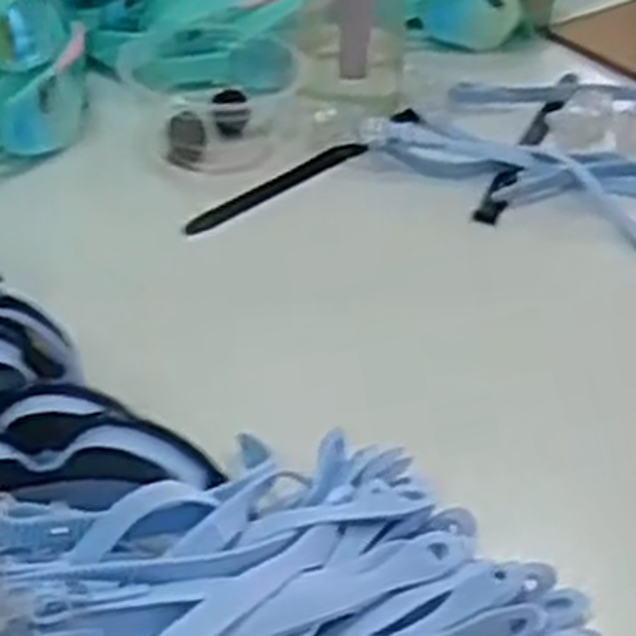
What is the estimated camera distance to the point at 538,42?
0.947 metres

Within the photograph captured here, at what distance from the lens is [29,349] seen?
1.661ft

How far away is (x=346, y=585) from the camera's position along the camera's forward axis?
446mm

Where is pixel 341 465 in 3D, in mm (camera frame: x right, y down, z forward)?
(10, 62, 506)

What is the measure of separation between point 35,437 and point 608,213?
1.316ft

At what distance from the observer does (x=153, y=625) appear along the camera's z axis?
0.388 metres

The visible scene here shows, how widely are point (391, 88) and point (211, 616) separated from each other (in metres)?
0.499

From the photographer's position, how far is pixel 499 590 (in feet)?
1.495

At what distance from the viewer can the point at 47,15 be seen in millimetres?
763

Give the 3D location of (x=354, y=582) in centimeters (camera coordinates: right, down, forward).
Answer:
(1.4, 9.9, 45.0)

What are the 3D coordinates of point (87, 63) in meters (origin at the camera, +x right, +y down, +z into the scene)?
(-0.150, -0.164, 0.803)

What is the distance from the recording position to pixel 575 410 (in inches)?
26.95

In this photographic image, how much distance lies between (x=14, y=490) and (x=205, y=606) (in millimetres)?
100

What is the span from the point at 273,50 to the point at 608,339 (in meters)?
0.292

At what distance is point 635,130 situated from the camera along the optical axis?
816 millimetres

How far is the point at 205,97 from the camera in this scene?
0.772 metres

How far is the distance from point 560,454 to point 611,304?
88mm

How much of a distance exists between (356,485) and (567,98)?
0.454m
